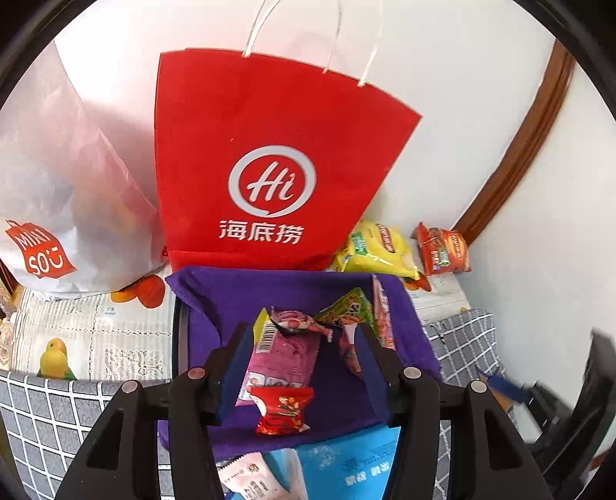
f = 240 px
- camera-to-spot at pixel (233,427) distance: 7.6 inches
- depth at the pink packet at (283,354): 8.4 inches
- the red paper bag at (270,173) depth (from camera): 8.1 inches
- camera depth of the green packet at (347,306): 11.5 inches
